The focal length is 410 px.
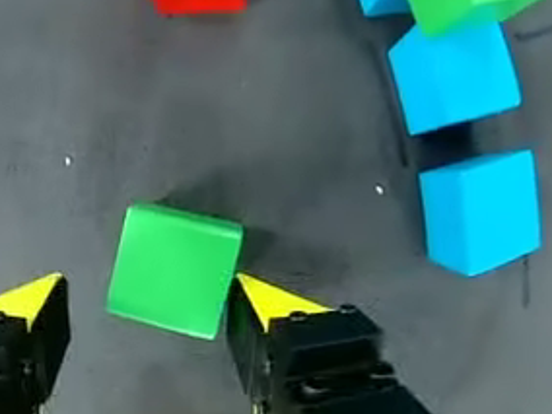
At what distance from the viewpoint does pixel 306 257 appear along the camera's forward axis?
5.22 inches

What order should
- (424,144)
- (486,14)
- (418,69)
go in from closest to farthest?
(486,14) < (418,69) < (424,144)

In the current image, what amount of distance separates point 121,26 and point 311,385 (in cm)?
12.3

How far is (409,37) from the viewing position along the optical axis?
4.49 inches

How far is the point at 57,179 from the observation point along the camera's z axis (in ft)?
0.406

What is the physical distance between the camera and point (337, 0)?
129 millimetres

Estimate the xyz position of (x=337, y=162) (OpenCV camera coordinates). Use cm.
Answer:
(2.0, -1.4, 13.2)

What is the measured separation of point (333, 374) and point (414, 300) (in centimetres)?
7.0

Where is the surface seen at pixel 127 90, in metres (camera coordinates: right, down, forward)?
(-0.048, -0.038, 0.124)

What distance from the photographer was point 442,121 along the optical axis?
110mm

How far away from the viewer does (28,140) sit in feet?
0.400

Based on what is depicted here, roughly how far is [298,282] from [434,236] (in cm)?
4.7

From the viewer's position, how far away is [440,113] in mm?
110

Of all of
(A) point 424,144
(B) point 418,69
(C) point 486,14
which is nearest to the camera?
(C) point 486,14

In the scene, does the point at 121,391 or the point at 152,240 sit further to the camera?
the point at 121,391

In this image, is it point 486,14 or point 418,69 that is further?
point 418,69

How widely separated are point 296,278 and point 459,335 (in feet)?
0.230

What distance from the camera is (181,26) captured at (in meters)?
0.125

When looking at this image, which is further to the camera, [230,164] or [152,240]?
[230,164]

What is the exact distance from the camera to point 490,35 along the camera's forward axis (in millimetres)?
104

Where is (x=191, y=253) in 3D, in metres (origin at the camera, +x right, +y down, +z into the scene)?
(-0.020, 0.012, 0.100)

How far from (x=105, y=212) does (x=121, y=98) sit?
0.039m

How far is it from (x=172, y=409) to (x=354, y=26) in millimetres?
147
